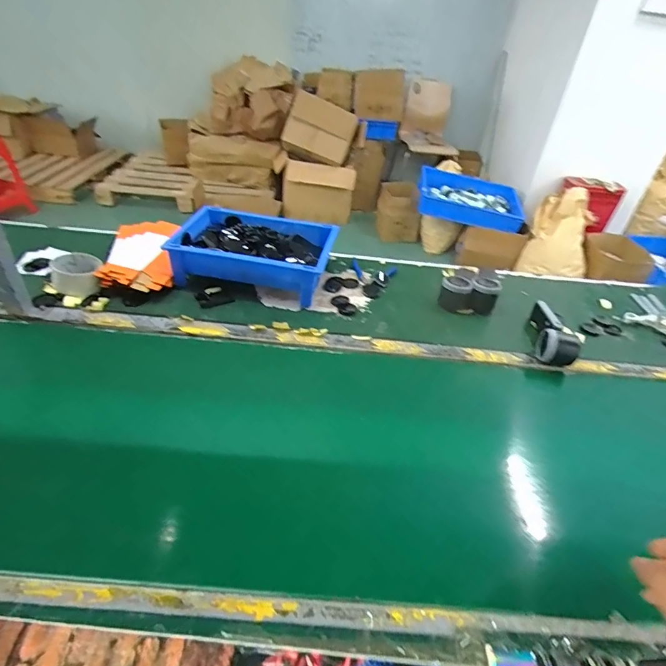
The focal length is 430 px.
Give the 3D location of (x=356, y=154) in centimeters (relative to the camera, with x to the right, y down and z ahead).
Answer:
(14.4, -109.8, 262.9)

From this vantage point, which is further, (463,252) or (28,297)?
(463,252)

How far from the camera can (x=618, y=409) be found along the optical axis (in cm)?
74.2

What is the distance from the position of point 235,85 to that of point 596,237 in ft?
7.320

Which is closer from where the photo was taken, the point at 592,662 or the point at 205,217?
the point at 592,662

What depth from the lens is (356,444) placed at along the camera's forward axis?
79.0 cm

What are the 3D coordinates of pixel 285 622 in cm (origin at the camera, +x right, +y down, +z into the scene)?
(-4.5, 27.6, 40.9)

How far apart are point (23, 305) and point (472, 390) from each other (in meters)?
0.840

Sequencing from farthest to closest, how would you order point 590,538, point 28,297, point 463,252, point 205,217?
point 463,252 → point 205,217 → point 28,297 → point 590,538

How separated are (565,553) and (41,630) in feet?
2.405

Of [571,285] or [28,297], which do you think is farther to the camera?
[571,285]

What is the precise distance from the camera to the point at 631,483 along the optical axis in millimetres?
711

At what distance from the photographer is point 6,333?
842mm

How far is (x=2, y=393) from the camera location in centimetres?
87.0

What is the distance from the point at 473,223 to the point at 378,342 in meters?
1.983

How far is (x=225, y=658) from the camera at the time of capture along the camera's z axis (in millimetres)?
381

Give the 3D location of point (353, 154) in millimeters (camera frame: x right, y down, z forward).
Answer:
(125, -1101, 2636)

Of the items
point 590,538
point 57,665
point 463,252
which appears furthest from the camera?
point 463,252

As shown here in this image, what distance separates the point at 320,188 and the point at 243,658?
8.865 ft

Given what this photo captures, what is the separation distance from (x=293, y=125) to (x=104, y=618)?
2435 mm

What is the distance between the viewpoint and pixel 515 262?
2.435m

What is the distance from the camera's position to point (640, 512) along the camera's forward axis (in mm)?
695

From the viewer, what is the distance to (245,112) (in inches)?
101.42
